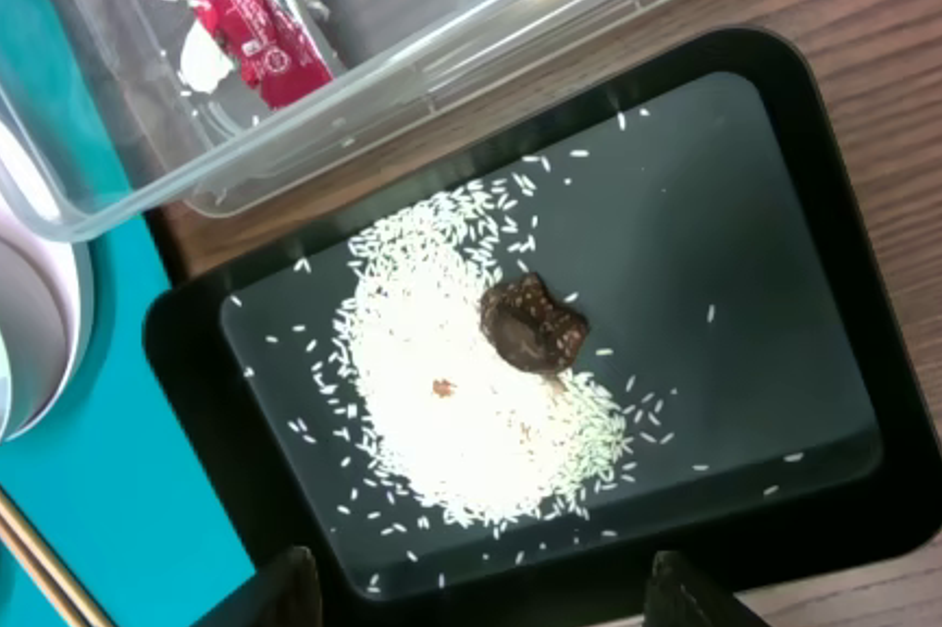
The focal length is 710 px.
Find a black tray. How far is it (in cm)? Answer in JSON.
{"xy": [699, 216], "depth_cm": 26.4}
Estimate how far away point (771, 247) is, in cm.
26.2
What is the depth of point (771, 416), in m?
0.278
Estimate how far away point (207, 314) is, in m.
0.318
